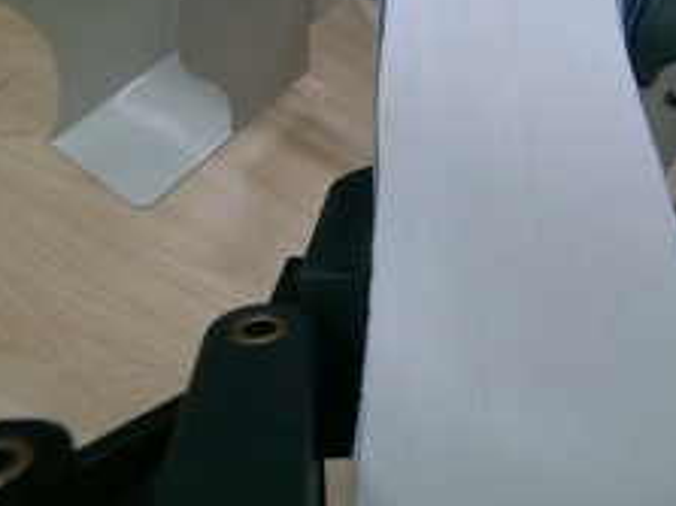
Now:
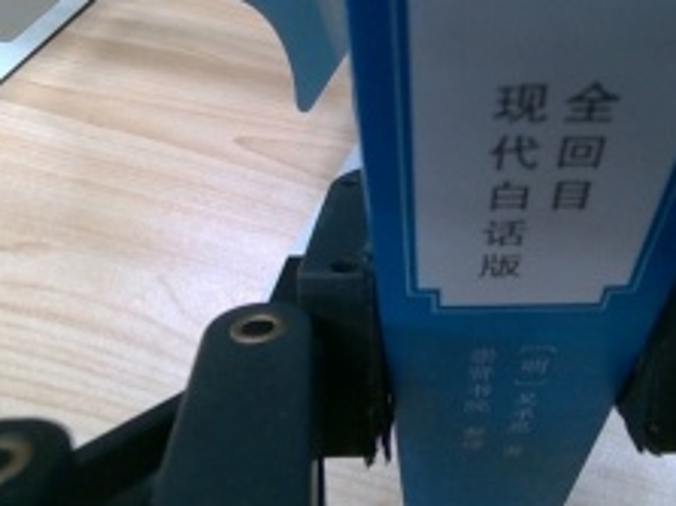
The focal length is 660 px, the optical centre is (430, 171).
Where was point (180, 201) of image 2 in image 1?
hidden
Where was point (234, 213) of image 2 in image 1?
hidden
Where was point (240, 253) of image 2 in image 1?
hidden
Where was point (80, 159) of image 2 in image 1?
[264, 219]
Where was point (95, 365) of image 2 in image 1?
hidden
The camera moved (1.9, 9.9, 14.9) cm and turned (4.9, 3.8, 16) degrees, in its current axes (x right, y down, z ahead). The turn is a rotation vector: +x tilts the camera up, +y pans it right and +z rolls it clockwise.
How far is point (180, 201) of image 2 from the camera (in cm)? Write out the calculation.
Same point in image 1: hidden, so can't triangulate
Depth by eye ≈ 23.1 cm
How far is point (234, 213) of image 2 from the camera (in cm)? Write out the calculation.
Same point in image 1: hidden, so can't triangulate
Depth by eye ≈ 22.6 cm
